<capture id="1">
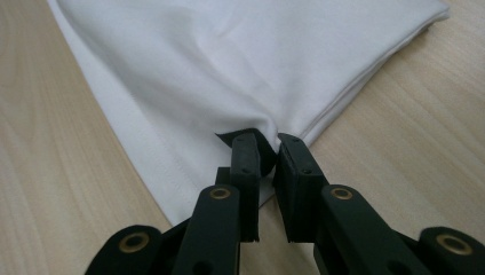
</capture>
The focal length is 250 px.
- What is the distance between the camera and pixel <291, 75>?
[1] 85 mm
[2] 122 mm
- 2
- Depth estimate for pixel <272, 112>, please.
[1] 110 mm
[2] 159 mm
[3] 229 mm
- 1
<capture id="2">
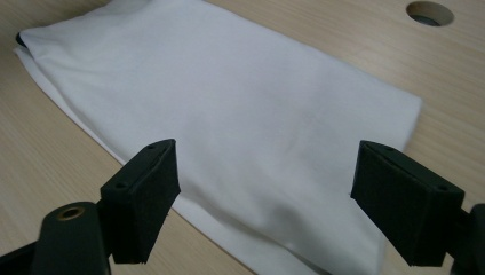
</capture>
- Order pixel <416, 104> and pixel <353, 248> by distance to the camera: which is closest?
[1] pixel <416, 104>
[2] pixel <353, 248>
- 2
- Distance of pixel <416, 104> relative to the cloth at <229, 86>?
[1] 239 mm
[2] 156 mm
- 2
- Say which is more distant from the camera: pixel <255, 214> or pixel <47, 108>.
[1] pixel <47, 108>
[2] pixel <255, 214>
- 1
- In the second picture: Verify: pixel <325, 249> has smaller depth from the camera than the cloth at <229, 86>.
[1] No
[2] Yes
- 2
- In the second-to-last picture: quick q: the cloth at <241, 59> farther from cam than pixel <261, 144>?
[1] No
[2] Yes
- 2
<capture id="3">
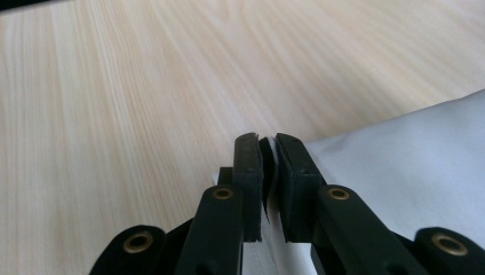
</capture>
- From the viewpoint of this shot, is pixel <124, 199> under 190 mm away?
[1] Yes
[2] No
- 1
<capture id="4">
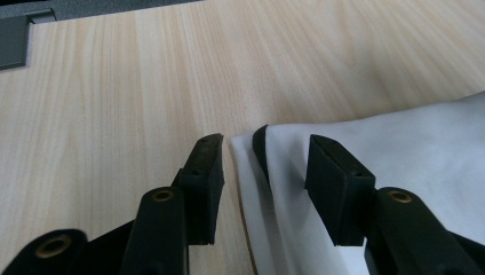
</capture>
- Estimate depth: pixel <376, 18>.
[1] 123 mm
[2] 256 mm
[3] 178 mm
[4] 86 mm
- 3
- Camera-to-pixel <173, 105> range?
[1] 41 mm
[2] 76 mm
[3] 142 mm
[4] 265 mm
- 3
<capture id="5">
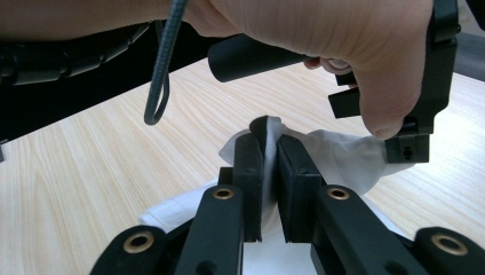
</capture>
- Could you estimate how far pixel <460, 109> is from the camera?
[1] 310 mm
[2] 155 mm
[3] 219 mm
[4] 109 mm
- 1
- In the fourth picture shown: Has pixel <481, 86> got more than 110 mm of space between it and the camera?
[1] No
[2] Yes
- 2
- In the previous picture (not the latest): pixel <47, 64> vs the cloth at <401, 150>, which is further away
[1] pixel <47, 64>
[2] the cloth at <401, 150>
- 1
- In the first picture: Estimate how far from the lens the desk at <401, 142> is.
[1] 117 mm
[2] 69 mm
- 1
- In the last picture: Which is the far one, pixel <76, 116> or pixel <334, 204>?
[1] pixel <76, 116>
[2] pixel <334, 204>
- 1
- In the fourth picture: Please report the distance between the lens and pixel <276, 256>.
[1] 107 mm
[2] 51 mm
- 1
